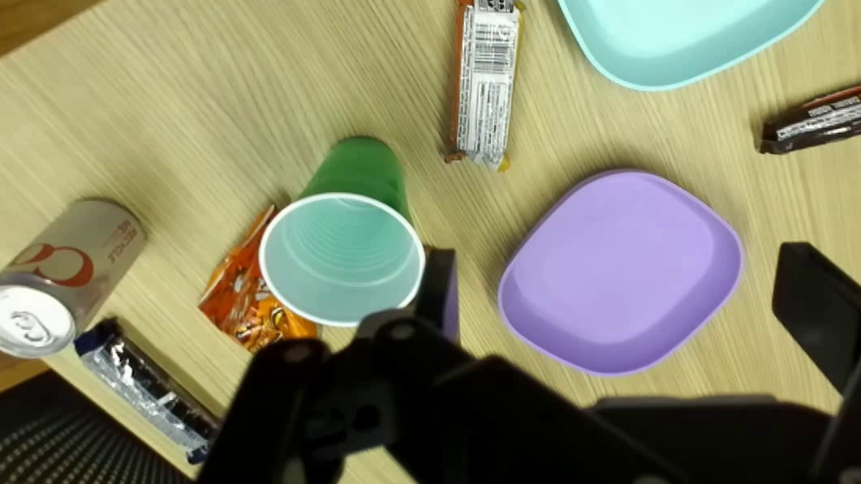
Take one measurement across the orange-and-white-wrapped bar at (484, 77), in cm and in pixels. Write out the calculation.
Physical span ≈ 3.9 cm
Edge pixels: (455, 74), (513, 81)
Span in pixels = √((513 - 455)² + (81 - 74)²) = 58 px
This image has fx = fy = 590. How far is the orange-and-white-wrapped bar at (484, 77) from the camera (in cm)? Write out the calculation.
Distance = focal length · physical span / span in pixels = 590 · 3.9 / 58 = 39.7 cm
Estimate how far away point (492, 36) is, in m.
0.38
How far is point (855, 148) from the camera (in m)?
0.49
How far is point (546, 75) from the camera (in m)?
0.42
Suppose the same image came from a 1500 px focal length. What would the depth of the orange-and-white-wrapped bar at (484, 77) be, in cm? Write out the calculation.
Distance = focal length · physical span / span in pixels = 1500 · 3.9 / 58 = 100.9 cm
